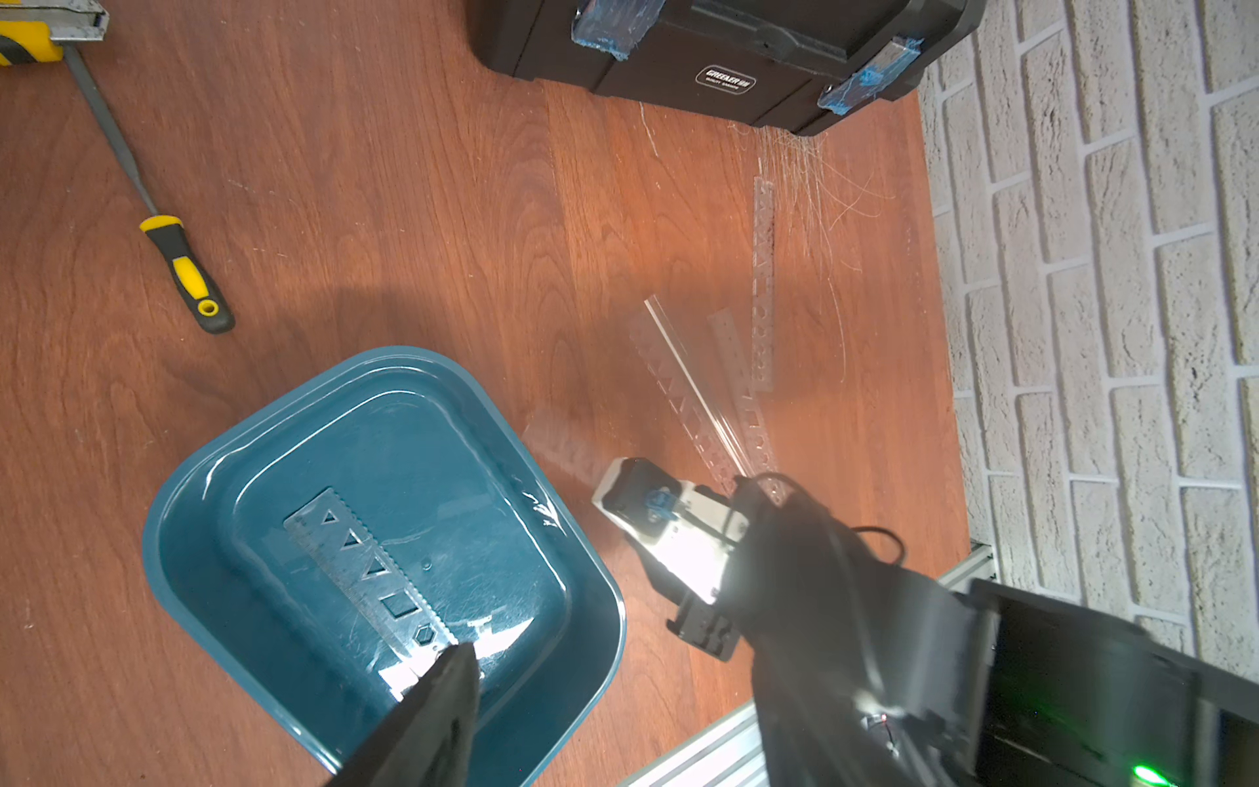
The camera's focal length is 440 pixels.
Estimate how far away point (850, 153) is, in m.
0.552
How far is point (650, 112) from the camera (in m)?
0.405
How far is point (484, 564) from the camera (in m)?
0.315
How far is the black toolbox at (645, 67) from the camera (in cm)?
37.0
